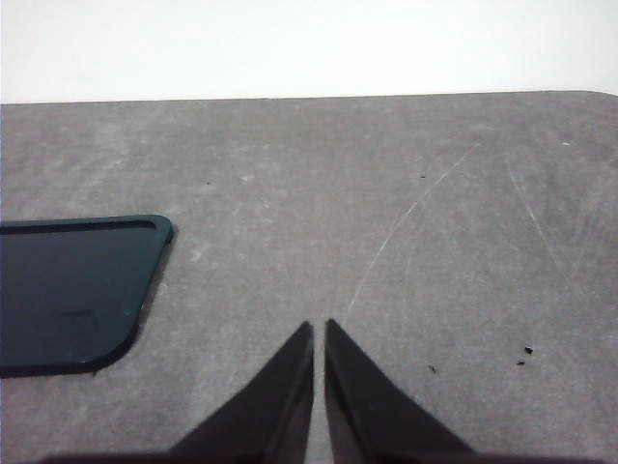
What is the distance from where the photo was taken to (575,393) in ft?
0.782

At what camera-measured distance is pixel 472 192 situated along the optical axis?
1.405 feet

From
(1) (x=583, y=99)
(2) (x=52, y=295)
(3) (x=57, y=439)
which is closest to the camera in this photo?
(3) (x=57, y=439)

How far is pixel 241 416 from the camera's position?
76mm

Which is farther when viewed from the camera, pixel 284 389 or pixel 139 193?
pixel 139 193

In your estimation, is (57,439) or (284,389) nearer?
(284,389)

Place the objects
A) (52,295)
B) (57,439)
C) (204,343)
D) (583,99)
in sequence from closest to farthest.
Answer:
(57,439) → (204,343) → (52,295) → (583,99)

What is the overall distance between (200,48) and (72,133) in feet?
0.709

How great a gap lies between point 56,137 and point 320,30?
15.17 inches

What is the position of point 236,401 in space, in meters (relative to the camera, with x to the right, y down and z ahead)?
(-0.015, 0.032, 0.080)

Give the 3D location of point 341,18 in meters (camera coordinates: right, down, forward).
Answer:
(0.035, -0.304, 0.629)

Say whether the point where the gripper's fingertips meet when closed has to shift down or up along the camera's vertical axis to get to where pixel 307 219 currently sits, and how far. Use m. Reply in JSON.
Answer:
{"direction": "up", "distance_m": 0.039}

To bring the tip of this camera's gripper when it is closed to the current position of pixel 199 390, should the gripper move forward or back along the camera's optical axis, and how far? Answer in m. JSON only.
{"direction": "forward", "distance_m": 0.118}

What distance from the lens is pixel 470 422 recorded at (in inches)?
8.84

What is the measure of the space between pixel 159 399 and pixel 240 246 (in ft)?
0.475

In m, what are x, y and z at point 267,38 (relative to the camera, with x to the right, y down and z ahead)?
(-0.071, -0.281, 0.637)

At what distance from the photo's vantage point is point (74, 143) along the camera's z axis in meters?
0.535

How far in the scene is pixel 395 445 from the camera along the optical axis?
6.7cm

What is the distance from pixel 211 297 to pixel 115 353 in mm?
70

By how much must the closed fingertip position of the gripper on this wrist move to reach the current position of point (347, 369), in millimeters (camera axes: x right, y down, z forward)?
(5, 0, -31)

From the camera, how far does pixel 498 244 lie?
1.170 feet

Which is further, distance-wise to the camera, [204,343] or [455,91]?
[455,91]

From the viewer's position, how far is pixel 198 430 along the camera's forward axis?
7.2 cm

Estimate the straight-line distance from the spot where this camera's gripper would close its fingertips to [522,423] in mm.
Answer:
161

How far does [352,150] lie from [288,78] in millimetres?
223

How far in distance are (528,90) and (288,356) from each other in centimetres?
73.8

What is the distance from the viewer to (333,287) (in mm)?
313
